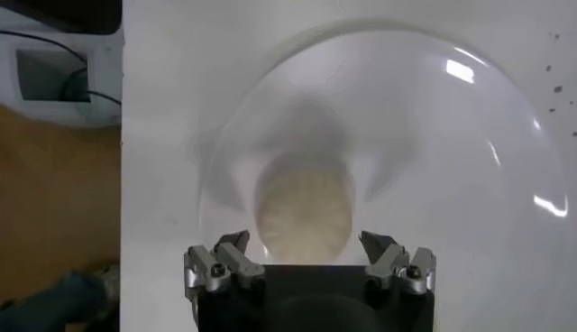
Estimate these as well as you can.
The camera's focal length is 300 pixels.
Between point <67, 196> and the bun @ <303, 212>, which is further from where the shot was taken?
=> point <67, 196>
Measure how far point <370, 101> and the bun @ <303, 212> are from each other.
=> 115 millimetres
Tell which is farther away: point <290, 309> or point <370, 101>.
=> point <370, 101>
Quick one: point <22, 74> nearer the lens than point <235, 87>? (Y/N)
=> N
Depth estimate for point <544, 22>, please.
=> 278 millimetres
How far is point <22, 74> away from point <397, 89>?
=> 882 millimetres
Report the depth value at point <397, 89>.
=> 262 millimetres
